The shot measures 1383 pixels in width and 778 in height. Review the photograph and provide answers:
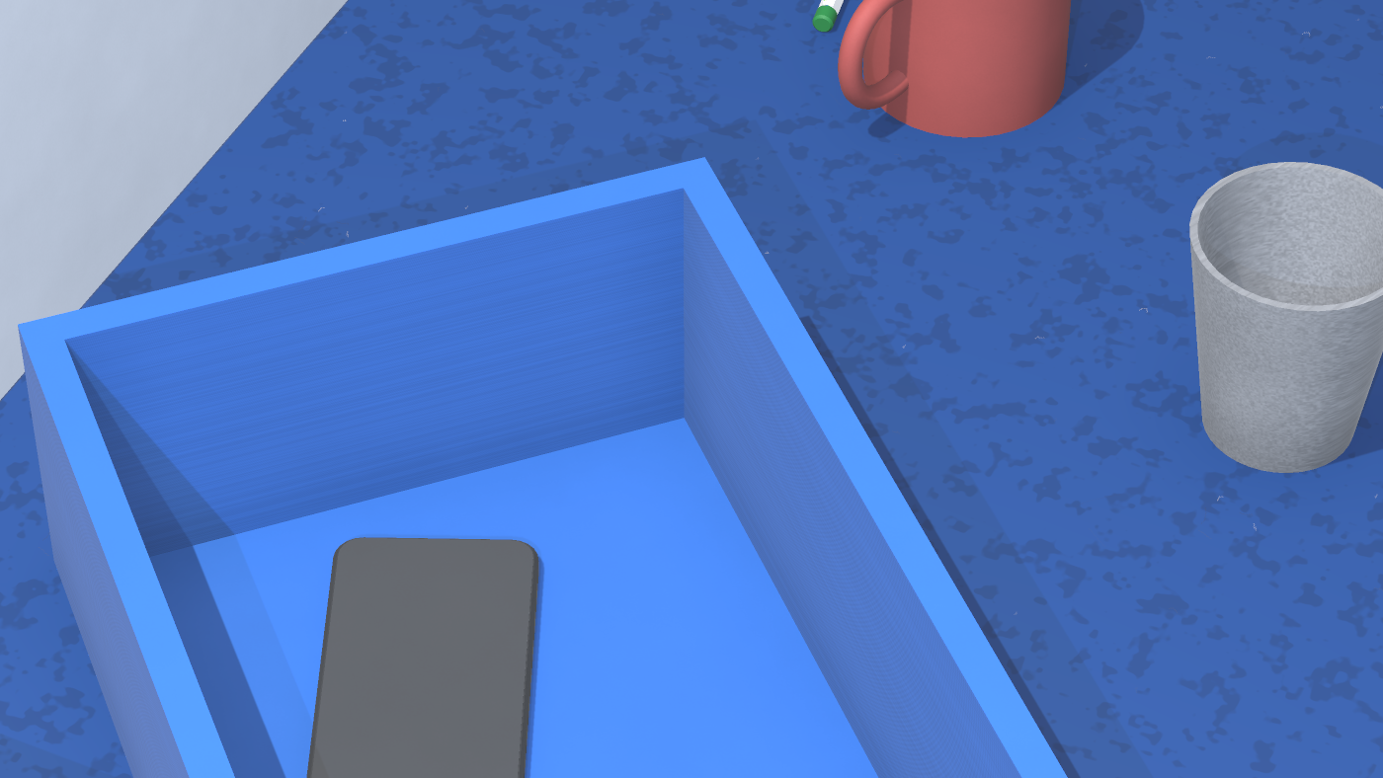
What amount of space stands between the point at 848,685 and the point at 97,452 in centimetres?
27.8

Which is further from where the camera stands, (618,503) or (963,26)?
(963,26)

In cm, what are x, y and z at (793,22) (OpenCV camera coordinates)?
(4.4, -15.8, 177.1)

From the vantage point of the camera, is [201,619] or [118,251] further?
[118,251]

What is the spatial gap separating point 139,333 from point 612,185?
0.183m

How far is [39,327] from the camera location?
145.3cm

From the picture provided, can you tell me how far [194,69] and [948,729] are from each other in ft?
2.056

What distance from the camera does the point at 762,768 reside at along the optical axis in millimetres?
1458

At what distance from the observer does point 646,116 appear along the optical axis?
5.661 feet

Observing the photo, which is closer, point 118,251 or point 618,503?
point 618,503

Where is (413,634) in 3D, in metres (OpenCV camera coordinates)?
(-0.101, 0.089, 1.494)

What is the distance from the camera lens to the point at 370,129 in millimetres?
1719

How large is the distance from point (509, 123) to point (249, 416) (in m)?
0.263

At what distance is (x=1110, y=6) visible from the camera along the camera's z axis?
177.9 cm

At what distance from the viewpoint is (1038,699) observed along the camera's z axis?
58.48 inches

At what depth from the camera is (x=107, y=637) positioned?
142.7cm

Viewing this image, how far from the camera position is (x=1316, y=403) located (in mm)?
1538
